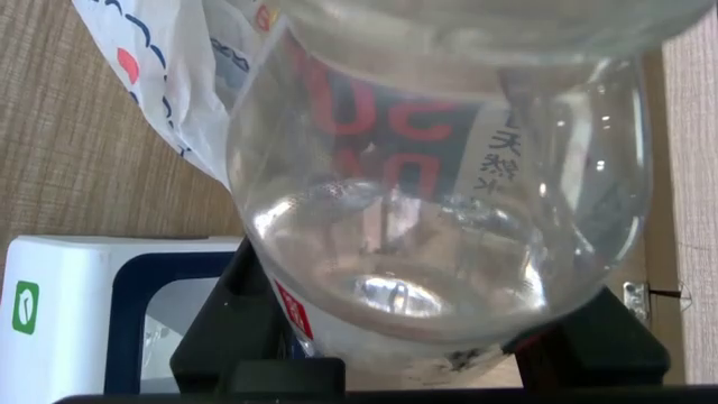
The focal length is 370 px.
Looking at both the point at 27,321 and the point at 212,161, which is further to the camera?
the point at 212,161

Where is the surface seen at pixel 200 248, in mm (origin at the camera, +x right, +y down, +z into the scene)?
(-73, 22, 169)

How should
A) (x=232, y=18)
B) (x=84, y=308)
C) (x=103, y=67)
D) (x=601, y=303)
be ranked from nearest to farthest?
(x=601, y=303) < (x=84, y=308) < (x=103, y=67) < (x=232, y=18)

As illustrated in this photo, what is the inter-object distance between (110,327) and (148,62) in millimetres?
110

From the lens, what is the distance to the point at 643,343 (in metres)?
0.070

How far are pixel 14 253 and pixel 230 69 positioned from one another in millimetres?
151

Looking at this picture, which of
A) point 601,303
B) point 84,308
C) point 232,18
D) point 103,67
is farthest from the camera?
point 232,18

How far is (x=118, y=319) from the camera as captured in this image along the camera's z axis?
0.137 meters

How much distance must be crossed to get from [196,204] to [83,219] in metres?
0.060

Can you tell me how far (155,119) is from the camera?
172 mm

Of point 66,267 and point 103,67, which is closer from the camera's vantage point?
point 66,267

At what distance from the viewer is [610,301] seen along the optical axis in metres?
0.079

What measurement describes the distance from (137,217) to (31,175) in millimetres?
50

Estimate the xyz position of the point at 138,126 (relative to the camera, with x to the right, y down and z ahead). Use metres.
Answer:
(-0.120, -0.041, 0.197)

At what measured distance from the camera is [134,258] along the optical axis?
14.4 centimetres

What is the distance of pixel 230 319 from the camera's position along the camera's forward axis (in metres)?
0.076

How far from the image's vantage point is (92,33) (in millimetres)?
158

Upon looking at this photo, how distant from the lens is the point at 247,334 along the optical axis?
2.89 inches

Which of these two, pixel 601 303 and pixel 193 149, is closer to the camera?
pixel 601 303

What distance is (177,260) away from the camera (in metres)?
0.160

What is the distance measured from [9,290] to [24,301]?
0.044ft

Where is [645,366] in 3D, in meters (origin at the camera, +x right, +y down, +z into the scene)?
(0.053, 0.031, 0.066)

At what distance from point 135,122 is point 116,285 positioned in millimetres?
99
